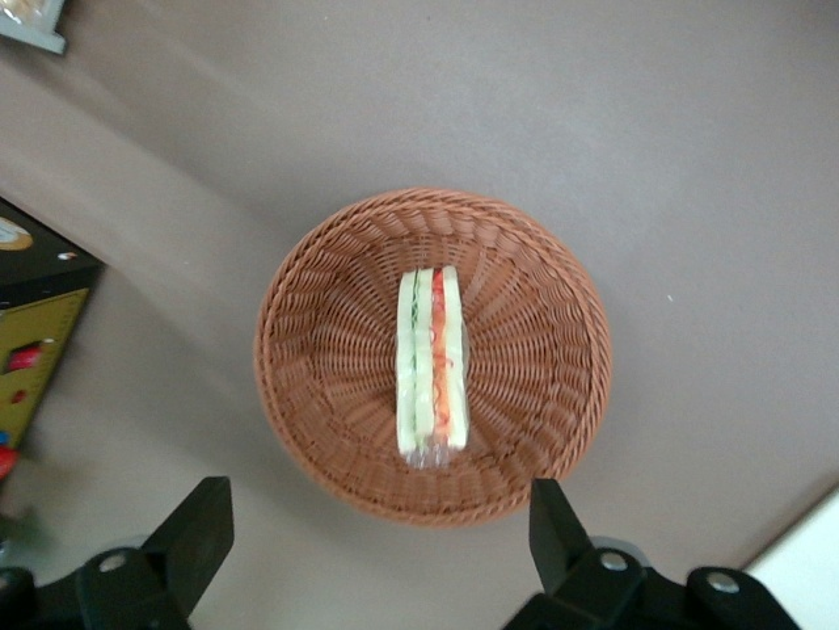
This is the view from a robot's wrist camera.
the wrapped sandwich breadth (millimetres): 51
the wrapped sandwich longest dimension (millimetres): 156
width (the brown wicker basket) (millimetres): 285
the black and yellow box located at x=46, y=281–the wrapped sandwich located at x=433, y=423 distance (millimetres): 333
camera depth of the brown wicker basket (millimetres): 454
